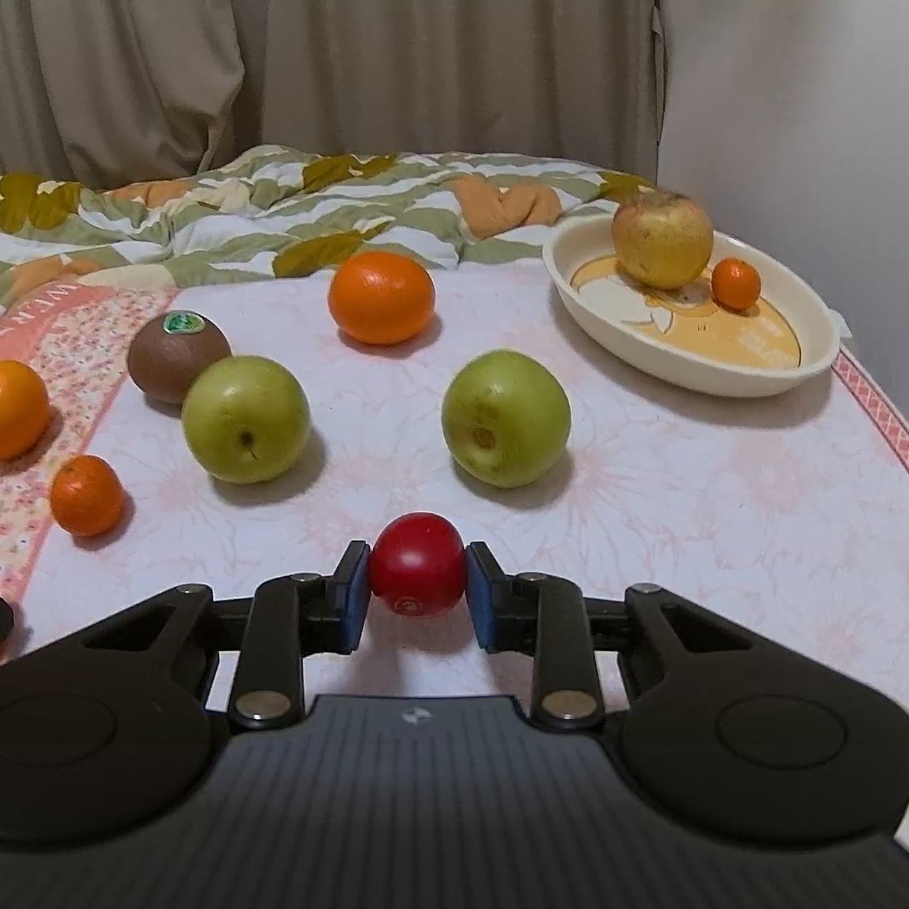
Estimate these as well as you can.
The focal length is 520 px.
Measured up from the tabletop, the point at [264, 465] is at 2 cm.
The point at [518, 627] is 7 cm above the tabletop.
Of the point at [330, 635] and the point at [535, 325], the point at [330, 635] is higher.
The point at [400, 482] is 0 cm above the tabletop.
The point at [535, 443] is 3 cm above the tabletop.
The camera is 17 cm above the tabletop.
